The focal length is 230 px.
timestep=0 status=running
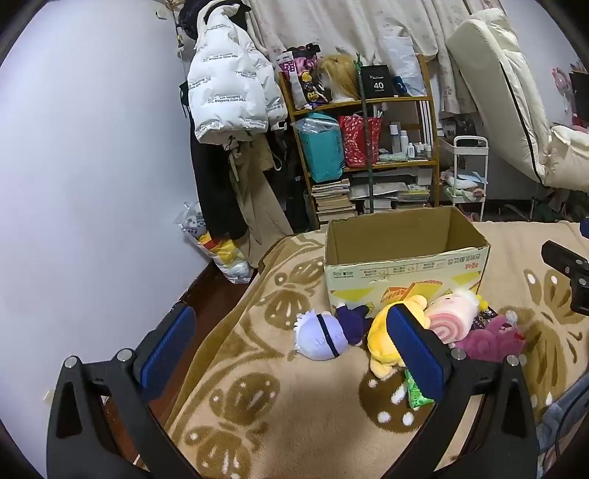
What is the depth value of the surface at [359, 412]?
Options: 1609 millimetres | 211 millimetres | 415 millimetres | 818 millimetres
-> 211 millimetres
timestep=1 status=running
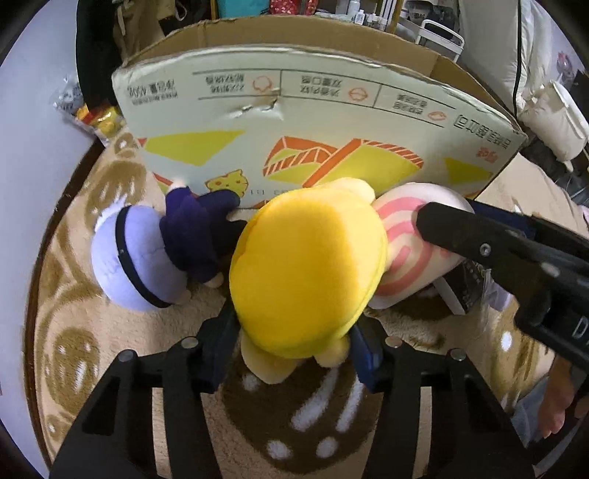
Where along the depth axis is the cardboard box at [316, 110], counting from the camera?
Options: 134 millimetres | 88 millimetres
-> 88 millimetres
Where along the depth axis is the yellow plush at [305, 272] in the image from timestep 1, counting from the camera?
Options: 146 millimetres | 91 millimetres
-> 91 millimetres
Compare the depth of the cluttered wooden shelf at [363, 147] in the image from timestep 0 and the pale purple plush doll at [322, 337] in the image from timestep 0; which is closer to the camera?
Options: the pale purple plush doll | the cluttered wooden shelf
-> the pale purple plush doll
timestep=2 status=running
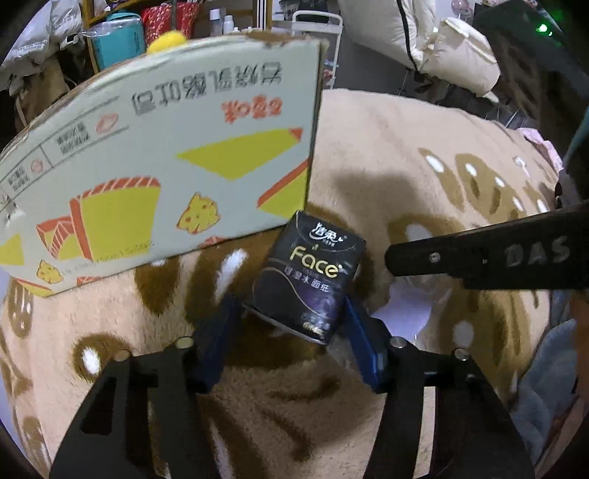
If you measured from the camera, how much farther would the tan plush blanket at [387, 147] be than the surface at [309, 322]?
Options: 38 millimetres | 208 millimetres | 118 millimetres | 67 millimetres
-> 118 millimetres
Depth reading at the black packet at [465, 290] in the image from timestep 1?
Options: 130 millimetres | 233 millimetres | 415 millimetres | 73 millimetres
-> 130 millimetres
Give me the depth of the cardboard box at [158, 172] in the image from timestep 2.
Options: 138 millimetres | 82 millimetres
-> 82 millimetres
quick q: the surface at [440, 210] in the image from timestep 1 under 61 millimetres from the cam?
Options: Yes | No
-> No
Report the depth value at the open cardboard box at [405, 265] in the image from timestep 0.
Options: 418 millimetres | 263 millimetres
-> 263 millimetres
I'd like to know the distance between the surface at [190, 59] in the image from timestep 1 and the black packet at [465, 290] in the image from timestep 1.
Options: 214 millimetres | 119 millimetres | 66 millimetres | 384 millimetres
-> 214 millimetres
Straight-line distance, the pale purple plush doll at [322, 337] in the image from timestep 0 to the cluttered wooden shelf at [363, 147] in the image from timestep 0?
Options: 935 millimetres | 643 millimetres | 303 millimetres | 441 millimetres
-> 935 millimetres
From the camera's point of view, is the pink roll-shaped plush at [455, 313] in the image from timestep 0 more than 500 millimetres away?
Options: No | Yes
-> No
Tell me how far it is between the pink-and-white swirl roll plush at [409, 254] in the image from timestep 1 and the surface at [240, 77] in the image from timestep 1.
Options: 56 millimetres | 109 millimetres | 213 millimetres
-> 109 millimetres
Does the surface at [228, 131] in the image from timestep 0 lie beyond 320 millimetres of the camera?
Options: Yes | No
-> Yes
